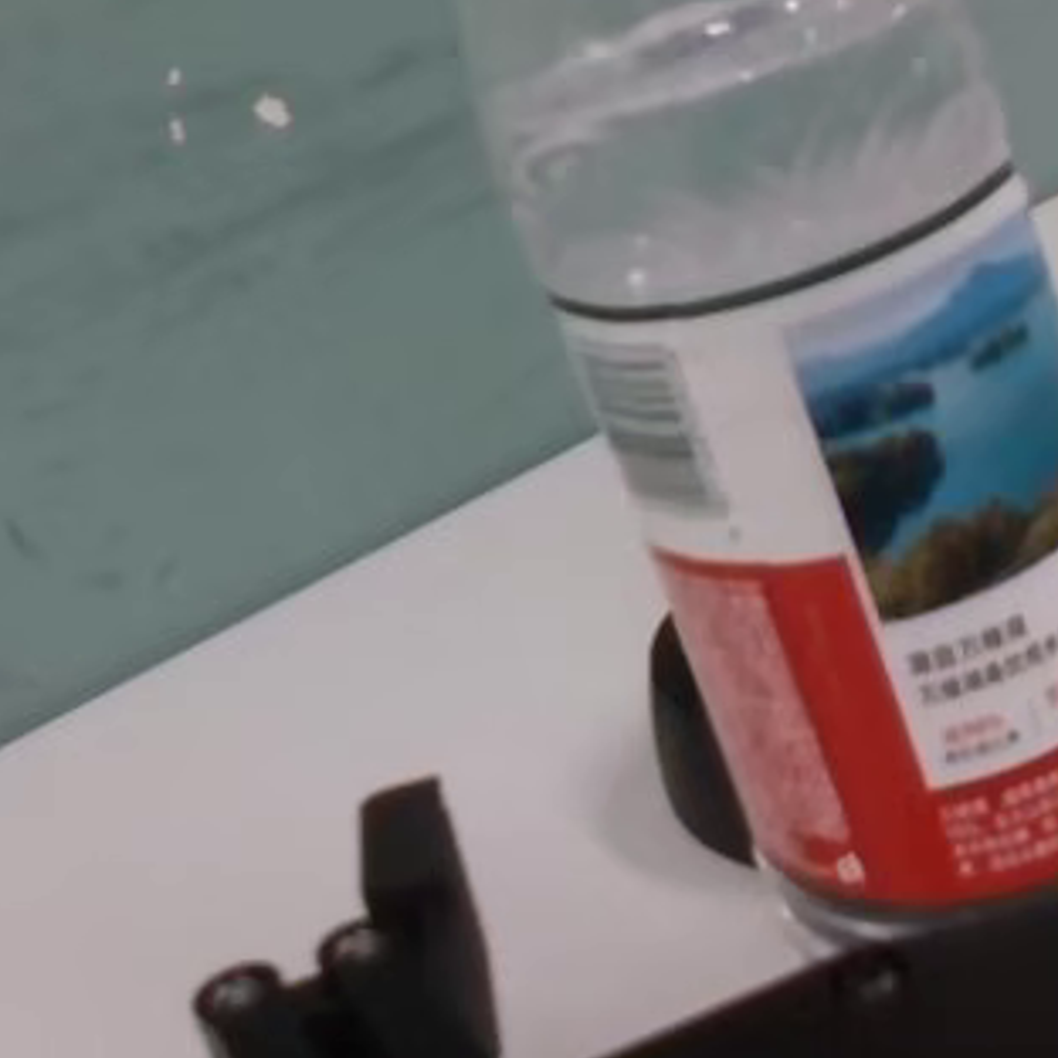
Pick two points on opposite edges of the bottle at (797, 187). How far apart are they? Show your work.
Physical span ≈ 6.0 cm
Opposite edges: (538, 274), (1001, 119)
Span in pixels = √((1001 − 538)² + (274 − 119)²) = 488 px
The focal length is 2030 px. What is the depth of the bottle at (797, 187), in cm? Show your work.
Distance = focal length × physical span / span in pixels = 2030 × 6.0 / 488 = 25.0 cm
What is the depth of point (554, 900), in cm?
37.4
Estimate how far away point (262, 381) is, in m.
0.55
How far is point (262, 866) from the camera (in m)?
0.42
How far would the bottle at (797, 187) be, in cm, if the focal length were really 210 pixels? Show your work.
Distance = focal length × physical span / span in pixels = 210 × 6.0 / 488 = 2.6 cm
